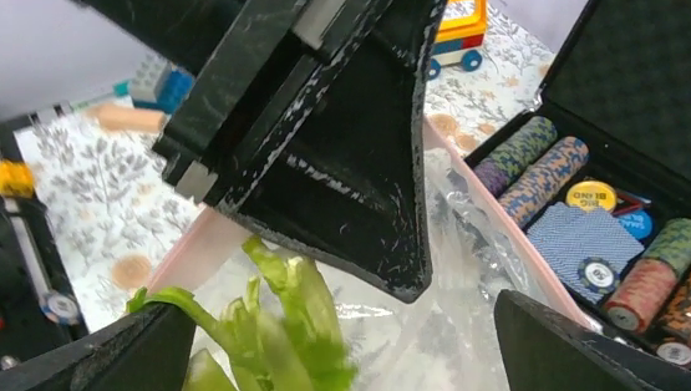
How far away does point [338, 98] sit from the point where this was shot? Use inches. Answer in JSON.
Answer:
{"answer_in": 6.0}
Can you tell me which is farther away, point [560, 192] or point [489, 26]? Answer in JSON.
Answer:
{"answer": "point [489, 26]"}
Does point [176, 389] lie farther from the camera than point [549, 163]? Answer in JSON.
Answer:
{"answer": false}
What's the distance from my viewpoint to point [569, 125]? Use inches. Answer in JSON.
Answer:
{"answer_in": 25.1}
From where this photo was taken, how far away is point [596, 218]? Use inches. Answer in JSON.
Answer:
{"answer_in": 22.0}
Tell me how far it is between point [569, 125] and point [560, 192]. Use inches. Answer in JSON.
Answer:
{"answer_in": 3.7}
